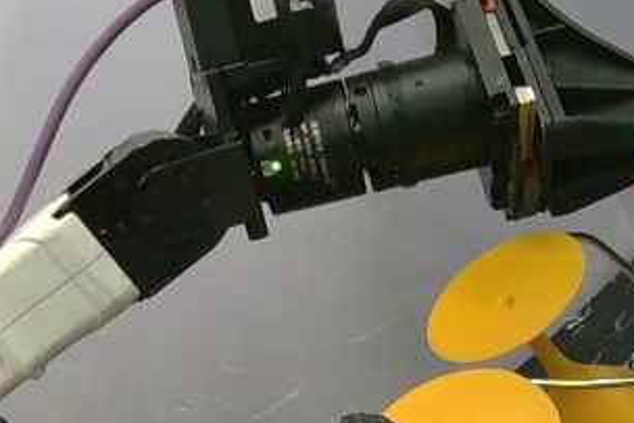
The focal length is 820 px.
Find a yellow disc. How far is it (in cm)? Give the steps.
Pixel: (514, 290)
Endpoints: (431, 347), (581, 248)
Size in pixels = √((581 − 431)² + (347 − 248)²) = 180 px
Real size ≈ 7.3 cm
Depth = focal length × real size ÷ size in pixels = 820 × 7.3 ÷ 180 = 33.3 cm
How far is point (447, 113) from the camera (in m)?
0.363
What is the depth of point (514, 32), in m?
0.366
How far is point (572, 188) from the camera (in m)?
0.363
